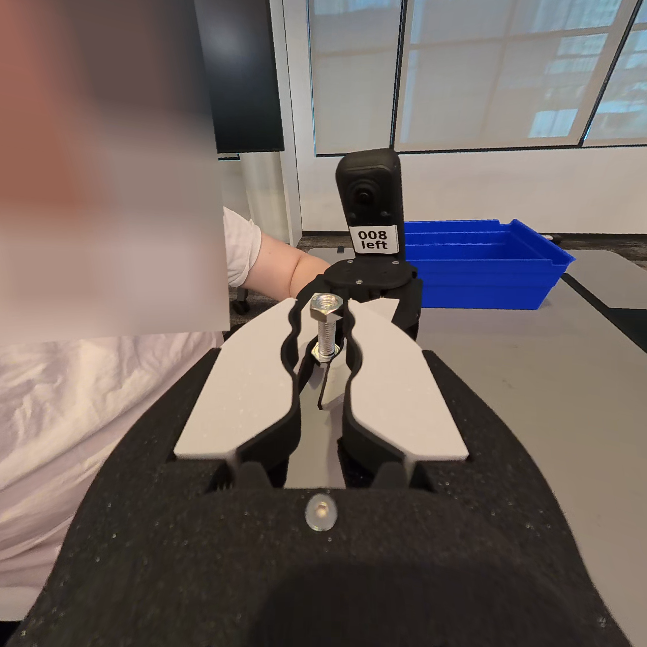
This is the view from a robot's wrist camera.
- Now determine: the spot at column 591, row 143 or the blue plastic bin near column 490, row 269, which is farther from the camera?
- The spot at column 591, row 143.
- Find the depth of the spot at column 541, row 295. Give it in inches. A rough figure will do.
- 18 in.
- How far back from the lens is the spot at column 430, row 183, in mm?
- 2543 mm.
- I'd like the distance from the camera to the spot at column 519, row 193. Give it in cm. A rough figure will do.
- 249 cm.
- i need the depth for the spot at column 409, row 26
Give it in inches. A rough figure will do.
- 80 in.
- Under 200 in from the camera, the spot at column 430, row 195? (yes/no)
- Yes.
